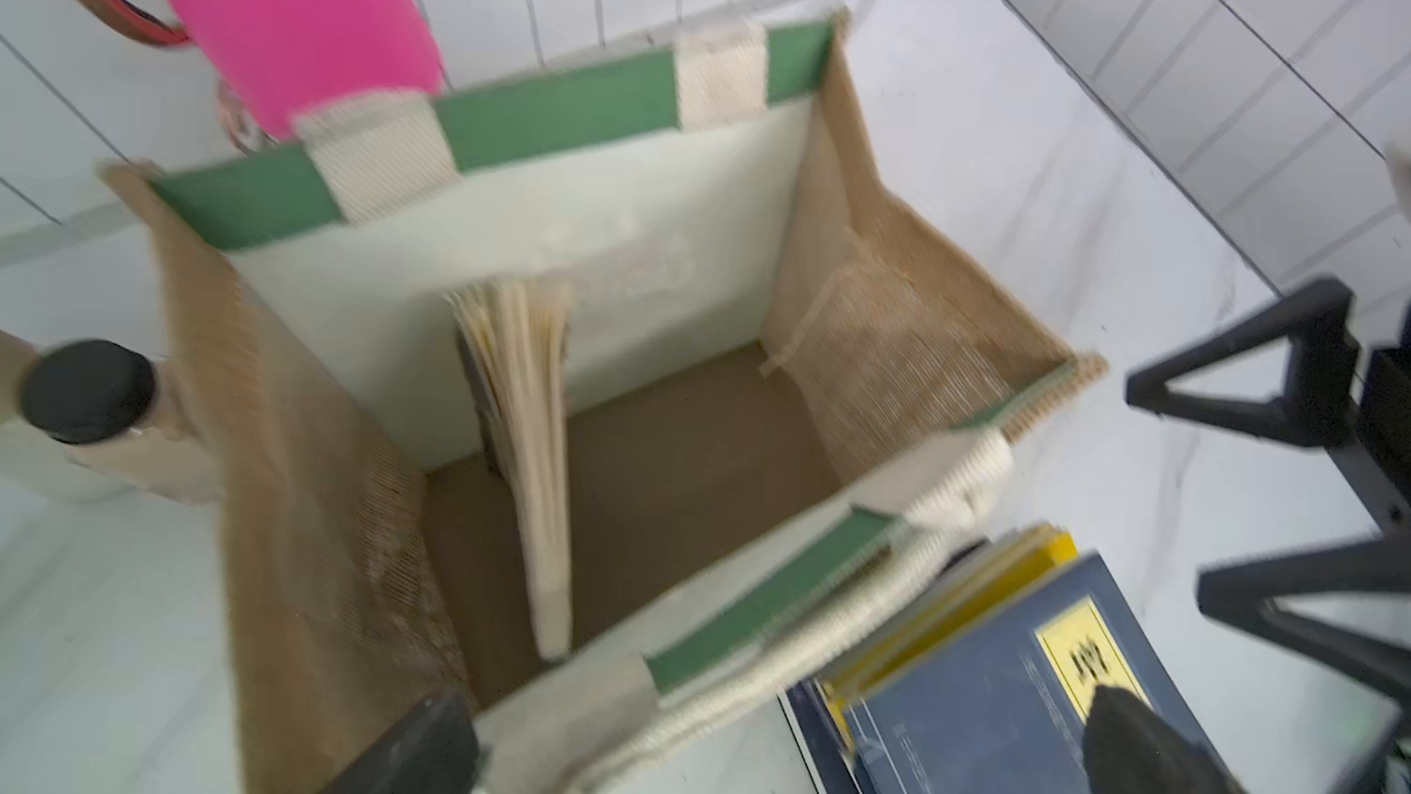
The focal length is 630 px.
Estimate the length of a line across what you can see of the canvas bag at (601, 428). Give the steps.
True size ≈ 24.4 cm
Endpoints: (223, 512), (1047, 331)
Size in the image = sqrt((1047 - 223)^2 + (512 - 331)^2) = 844 px
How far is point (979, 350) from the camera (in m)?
0.236
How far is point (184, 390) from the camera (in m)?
0.162
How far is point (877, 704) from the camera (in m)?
0.249
